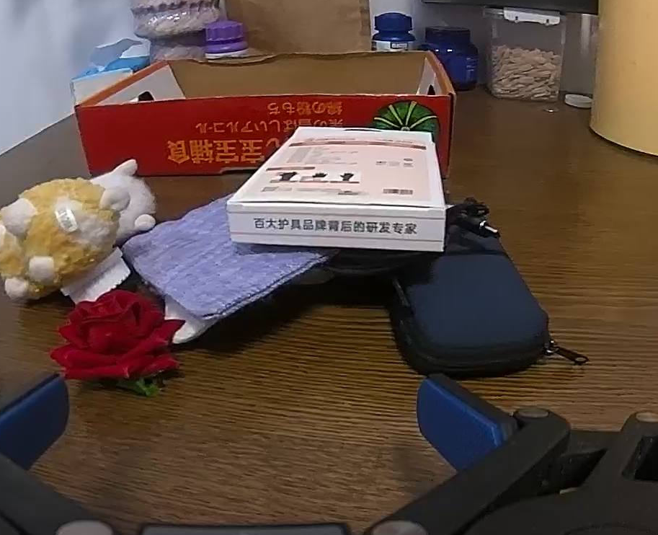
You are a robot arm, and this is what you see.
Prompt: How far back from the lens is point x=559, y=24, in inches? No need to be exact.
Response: 23 inches

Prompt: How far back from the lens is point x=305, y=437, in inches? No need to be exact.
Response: 8 inches

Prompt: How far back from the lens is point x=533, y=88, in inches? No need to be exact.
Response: 26 inches

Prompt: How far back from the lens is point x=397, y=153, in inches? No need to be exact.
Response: 12 inches

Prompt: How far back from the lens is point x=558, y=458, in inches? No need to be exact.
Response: 3 inches

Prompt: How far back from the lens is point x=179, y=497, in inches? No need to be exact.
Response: 7 inches

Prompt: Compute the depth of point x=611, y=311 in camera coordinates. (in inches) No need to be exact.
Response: 11 inches

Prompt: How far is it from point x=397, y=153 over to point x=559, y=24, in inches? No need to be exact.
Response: 18 inches

